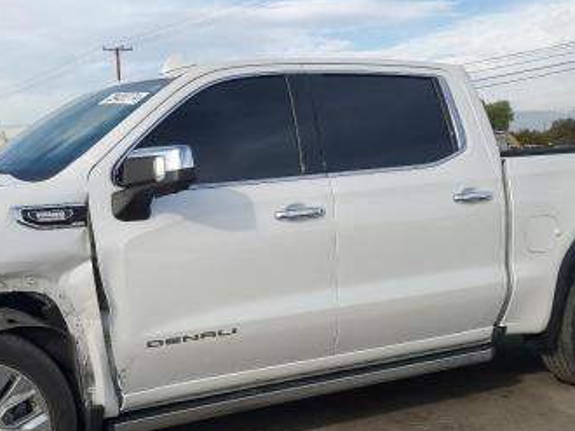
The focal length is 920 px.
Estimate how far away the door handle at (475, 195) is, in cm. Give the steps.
Edge pixels: (453, 196), (493, 196)
True size ~ 21.5 cm
Size in the image = 493 - 453 = 40 px
Depth = focal length * true size / size in the image = 920 * 21.5 / 40 = 494.5 cm
